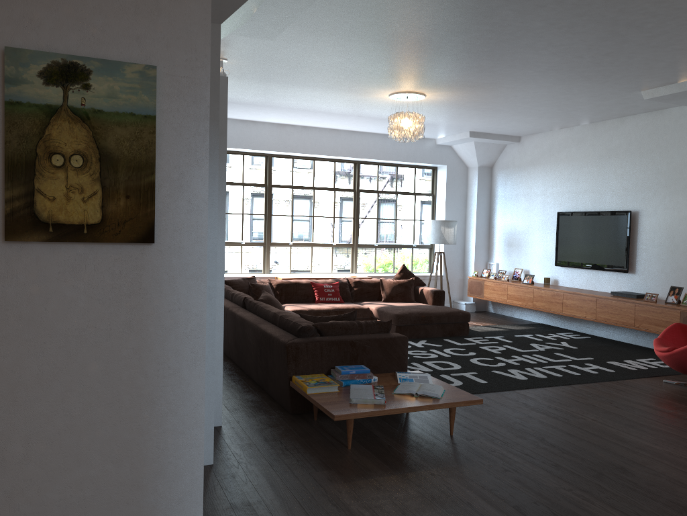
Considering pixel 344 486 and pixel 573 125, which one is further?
pixel 573 125

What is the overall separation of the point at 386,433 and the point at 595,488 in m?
1.36

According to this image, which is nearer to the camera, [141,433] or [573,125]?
[141,433]

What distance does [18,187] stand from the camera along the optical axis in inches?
73.6

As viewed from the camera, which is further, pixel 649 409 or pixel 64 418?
pixel 649 409

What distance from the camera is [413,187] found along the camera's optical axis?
10.7 m

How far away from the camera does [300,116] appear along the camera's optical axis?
8568 millimetres

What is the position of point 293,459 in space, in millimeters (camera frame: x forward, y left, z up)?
(3613, 304, -1220)

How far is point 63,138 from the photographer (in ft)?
6.27

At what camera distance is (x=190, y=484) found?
2.17m

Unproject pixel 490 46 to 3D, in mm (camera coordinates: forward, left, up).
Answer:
(5091, -1260, 1806)

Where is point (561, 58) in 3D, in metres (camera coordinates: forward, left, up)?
(5.39, -1.97, 1.80)

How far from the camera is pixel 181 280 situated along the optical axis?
2116 millimetres

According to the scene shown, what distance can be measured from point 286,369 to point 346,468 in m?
1.10

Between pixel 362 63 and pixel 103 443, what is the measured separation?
15.0ft

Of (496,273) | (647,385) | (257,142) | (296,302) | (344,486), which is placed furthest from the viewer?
(496,273)

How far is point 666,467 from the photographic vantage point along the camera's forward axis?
364 centimetres

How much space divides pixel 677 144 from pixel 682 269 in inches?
59.3

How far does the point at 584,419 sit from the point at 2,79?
4.35 metres

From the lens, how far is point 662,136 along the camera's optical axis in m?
7.41

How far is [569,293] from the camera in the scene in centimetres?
822

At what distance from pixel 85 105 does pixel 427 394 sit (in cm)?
292

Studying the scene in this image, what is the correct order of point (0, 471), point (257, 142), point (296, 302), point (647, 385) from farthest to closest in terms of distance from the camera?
point (257, 142), point (296, 302), point (647, 385), point (0, 471)
